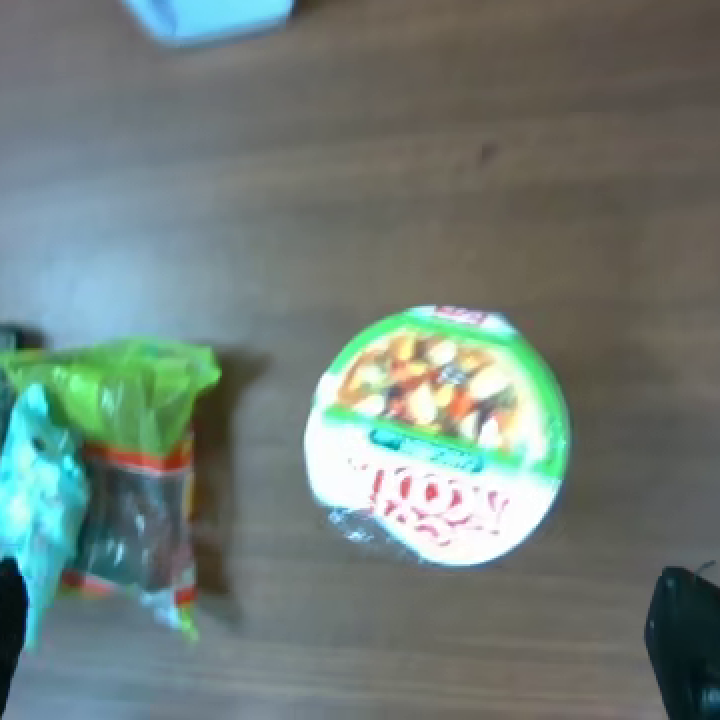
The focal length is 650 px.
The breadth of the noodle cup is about 3.7 inches.
